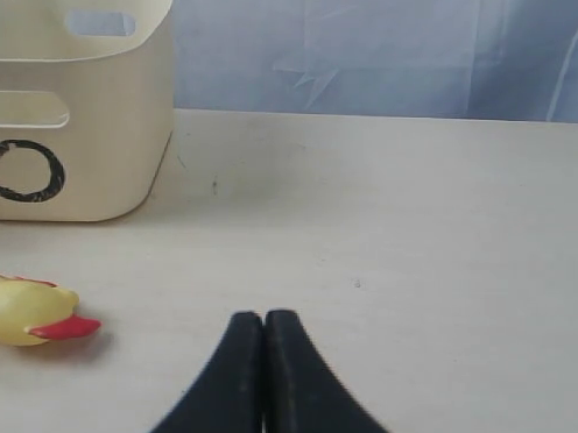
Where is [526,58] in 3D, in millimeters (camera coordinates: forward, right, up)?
(787, 318, 213)

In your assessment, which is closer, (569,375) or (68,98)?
(569,375)

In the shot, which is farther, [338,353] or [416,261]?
[416,261]

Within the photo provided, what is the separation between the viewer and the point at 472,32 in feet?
2.502

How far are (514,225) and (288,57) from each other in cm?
39.7

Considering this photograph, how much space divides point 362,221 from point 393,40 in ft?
1.192

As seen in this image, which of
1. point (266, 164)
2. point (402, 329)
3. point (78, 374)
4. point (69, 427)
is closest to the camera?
point (69, 427)

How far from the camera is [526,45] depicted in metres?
0.778

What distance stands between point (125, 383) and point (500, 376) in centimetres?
22.8

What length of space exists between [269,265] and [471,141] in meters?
0.315

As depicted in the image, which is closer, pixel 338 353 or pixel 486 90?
pixel 338 353

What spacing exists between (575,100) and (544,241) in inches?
17.07

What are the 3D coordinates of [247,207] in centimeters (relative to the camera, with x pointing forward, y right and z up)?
(51.1, -3.7, 0.8)

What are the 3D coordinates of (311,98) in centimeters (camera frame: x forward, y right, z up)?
(80.2, 3.2, 16.6)

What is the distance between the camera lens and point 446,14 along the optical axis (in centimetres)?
74.8

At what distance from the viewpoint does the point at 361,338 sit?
0.384 meters

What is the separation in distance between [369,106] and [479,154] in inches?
9.24

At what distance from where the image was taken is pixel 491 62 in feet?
2.584

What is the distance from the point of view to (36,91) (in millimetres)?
397

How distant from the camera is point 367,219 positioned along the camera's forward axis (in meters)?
0.502

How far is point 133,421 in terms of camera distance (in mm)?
323

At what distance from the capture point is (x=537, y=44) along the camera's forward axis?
0.777 m

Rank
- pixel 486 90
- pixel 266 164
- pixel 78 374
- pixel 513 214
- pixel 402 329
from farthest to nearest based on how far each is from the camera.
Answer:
pixel 486 90 → pixel 266 164 → pixel 513 214 → pixel 402 329 → pixel 78 374
